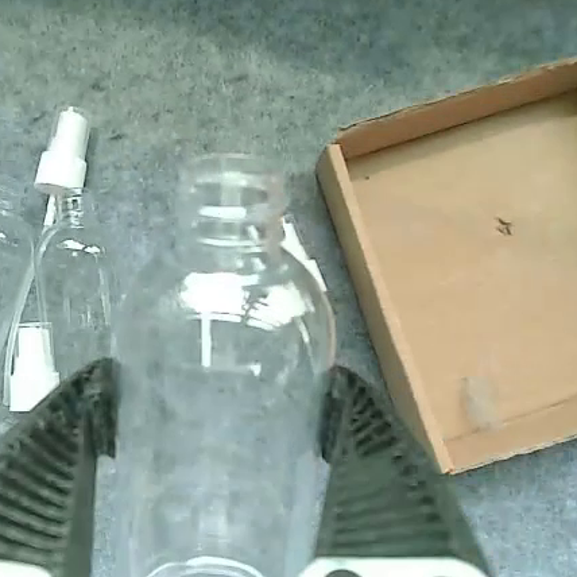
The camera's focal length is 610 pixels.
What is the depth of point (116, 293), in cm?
30.2
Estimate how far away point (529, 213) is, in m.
0.30
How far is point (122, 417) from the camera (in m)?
0.12
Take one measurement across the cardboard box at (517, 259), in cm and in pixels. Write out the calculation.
Real size ≈ 15.7 cm
Endpoints: (467, 92), (572, 437)
Size in the image = √((572 − 467)² + (437 − 92)²) = 361 px
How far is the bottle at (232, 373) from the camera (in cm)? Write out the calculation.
Real size ≈ 4.0 cm
Endpoints: (120, 373), (322, 373)
Size in the image = 322 − 120 = 202 px
Distance from the camera = focal length × real size ÷ size in the image = 610 × 4.0 ÷ 202 = 12.1 cm
